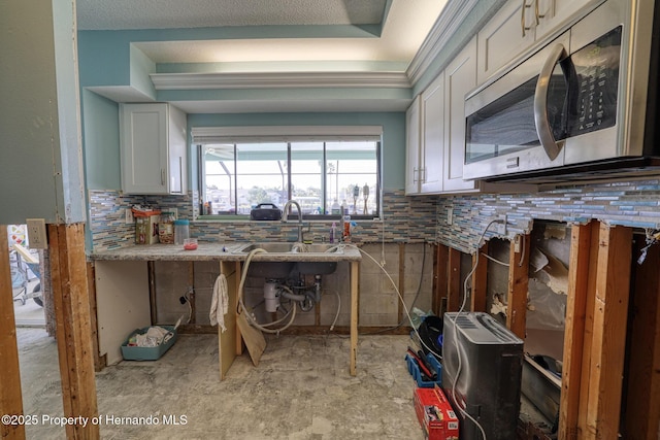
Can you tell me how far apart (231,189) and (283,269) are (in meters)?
1.06

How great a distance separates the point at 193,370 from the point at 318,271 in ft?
3.94

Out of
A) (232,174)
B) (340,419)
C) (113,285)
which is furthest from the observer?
(232,174)

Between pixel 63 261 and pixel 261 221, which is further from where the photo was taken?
pixel 261 221

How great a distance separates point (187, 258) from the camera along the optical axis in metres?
2.04

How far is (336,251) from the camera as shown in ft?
7.33

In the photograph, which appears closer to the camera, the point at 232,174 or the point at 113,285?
the point at 113,285

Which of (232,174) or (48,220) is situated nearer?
(48,220)

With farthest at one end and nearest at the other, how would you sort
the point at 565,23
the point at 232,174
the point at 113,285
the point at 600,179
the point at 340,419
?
the point at 232,174, the point at 113,285, the point at 340,419, the point at 600,179, the point at 565,23

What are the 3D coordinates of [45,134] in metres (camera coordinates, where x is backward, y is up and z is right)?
(-1.13, 0.35, -1.16)

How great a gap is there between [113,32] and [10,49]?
1.21m

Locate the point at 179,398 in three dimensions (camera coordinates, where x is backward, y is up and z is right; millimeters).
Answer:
(-1821, -1175, -988)

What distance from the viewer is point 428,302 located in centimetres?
266

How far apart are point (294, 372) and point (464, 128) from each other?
6.51 feet

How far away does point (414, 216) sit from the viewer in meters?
2.63

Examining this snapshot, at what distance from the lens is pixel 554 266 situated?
1.46 meters

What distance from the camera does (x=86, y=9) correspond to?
6.06 ft

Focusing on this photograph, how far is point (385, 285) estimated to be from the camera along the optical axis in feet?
8.68

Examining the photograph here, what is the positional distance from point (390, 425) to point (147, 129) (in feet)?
9.21

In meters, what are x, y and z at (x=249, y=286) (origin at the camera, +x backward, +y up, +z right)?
(-2.64, -0.64, -0.77)

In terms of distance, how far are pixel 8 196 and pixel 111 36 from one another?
1.56 m

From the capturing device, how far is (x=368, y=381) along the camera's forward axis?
1.97m

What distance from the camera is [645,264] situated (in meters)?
1.10
